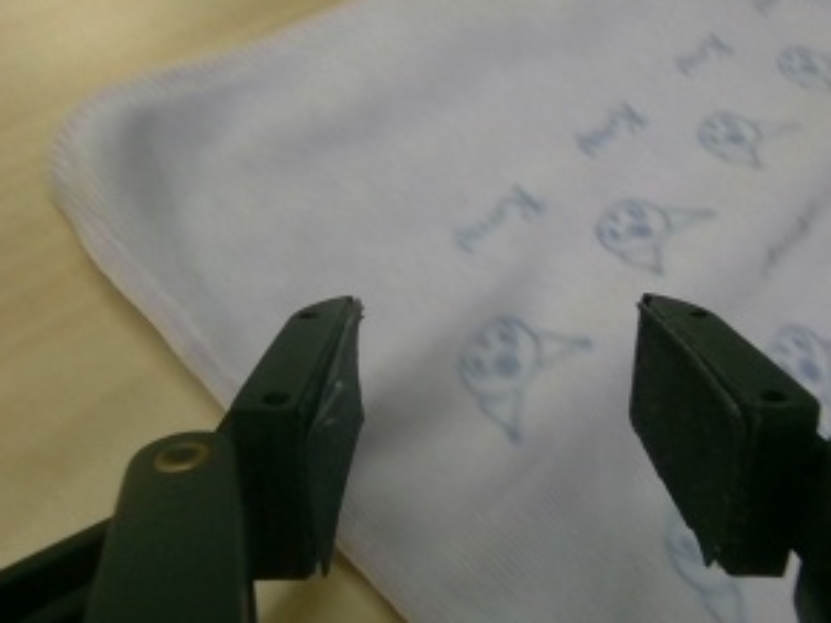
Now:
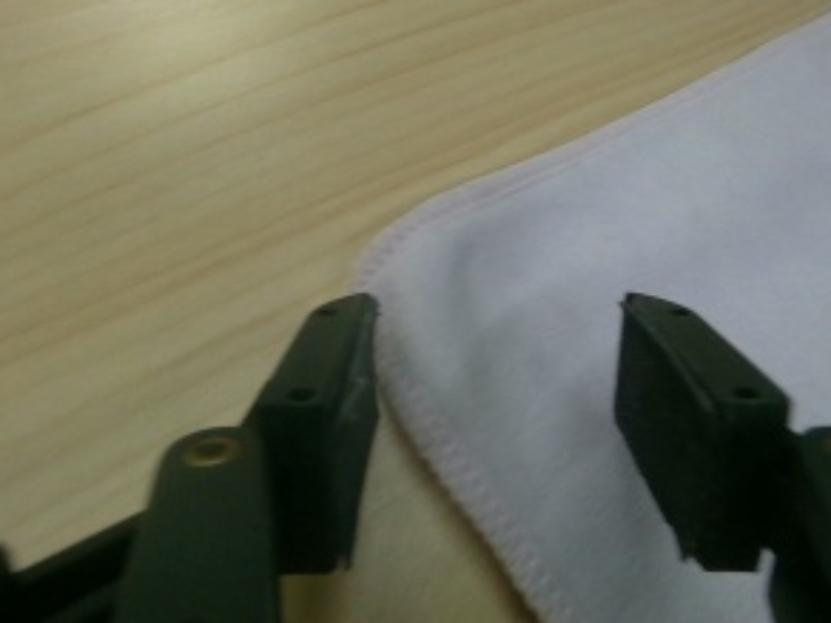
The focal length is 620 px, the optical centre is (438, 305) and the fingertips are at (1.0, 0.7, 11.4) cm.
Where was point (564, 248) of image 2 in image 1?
[250, 116]
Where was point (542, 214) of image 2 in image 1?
[232, 96]
